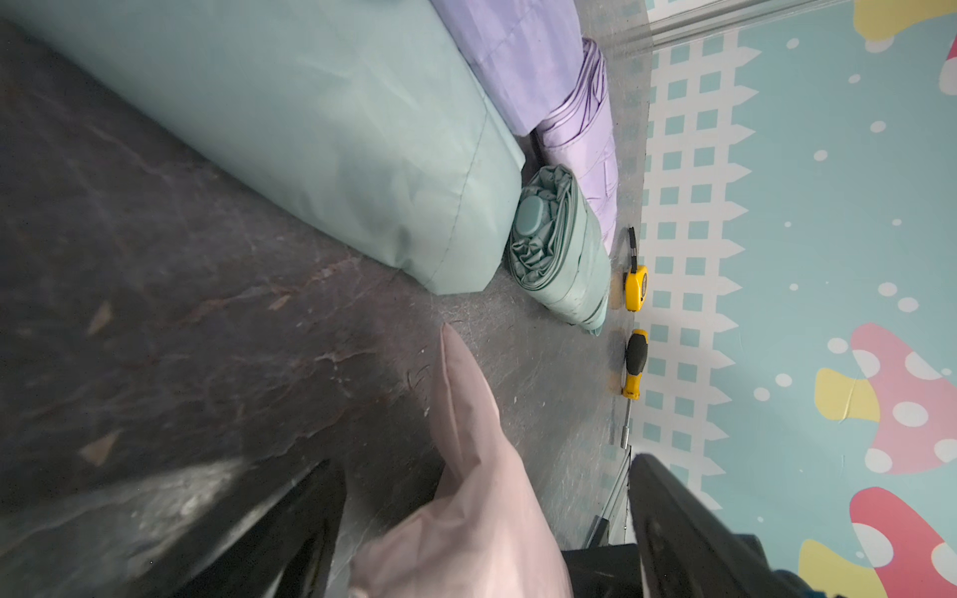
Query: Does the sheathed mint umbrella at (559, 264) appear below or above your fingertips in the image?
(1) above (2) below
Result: 1
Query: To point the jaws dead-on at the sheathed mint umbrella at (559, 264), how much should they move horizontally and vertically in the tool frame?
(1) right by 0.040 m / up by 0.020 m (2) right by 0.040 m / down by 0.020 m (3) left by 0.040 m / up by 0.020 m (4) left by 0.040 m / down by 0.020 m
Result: 1
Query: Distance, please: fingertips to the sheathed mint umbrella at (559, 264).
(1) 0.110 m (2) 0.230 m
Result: 1
